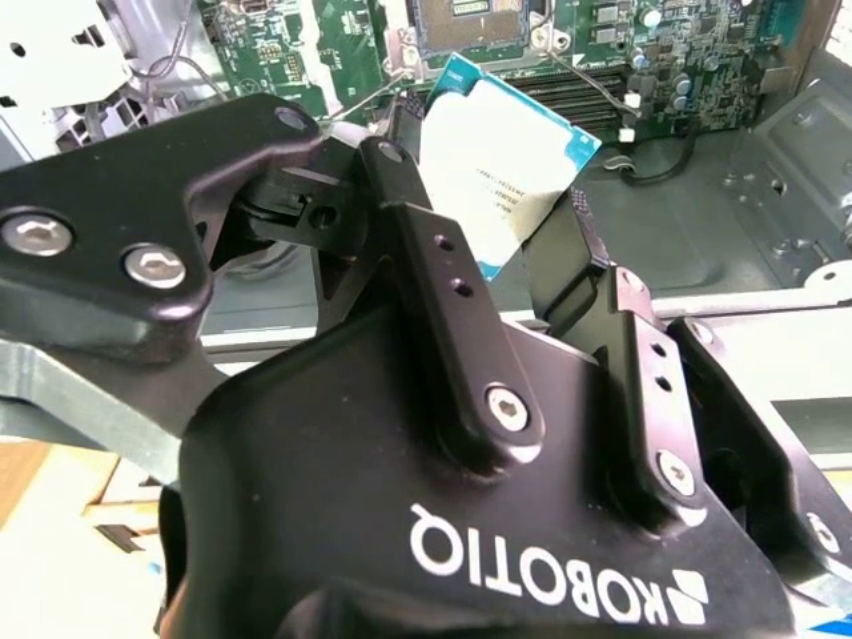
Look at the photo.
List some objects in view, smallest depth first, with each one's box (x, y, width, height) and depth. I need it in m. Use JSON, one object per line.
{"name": "green circuit board", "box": [200, 0, 604, 141], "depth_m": 0.285}
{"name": "black cable", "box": [132, 0, 61, 81], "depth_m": 0.300}
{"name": "black cable", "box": [619, 117, 81, 71], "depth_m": 0.304}

